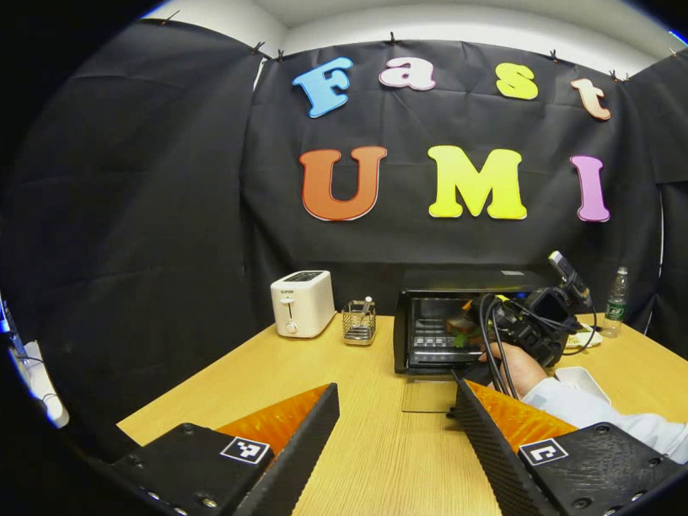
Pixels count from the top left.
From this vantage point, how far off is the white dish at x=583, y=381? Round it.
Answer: about 0.27 metres
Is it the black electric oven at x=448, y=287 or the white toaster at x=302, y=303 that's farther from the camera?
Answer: the white toaster
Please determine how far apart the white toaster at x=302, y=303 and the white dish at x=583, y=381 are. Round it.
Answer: about 0.64 metres
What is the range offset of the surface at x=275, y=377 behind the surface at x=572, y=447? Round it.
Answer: about 0.44 metres
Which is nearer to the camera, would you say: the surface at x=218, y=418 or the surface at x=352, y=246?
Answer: the surface at x=218, y=418
